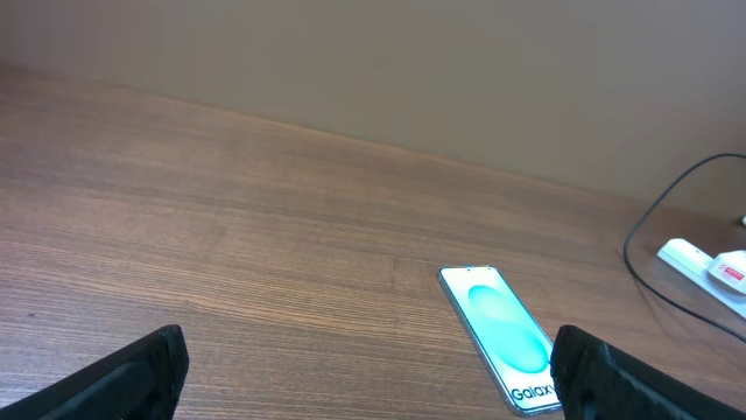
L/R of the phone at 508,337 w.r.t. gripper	right
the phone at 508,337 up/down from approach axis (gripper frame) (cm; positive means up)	-16.3
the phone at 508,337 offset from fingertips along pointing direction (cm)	16.8
